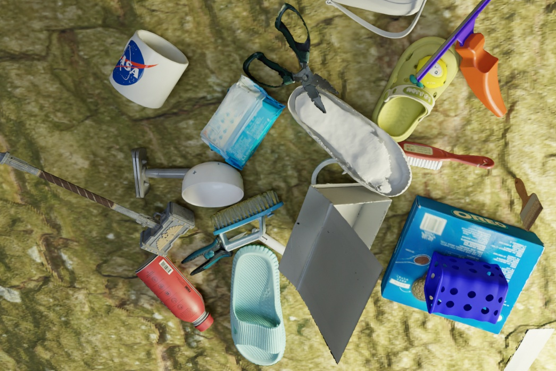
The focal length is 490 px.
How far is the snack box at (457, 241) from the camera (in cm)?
89.0
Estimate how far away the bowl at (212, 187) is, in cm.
85.8
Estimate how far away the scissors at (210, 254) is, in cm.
94.0
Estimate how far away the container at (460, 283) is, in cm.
82.4
